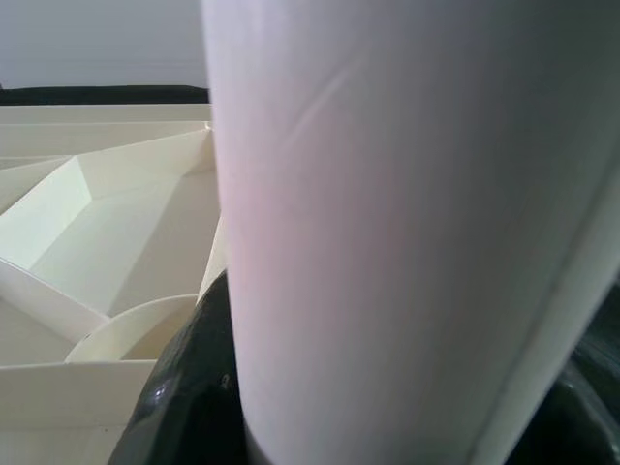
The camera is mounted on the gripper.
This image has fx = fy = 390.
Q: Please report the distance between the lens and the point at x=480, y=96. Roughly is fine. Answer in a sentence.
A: It's roughly 0.04 m from the lens.
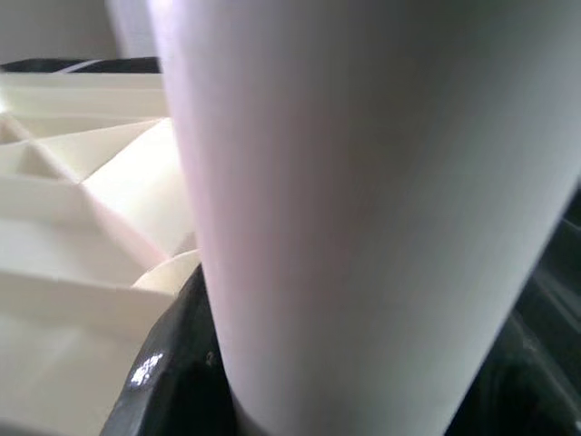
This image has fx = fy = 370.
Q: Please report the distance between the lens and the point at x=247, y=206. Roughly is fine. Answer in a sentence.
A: It's roughly 0.05 m from the lens.
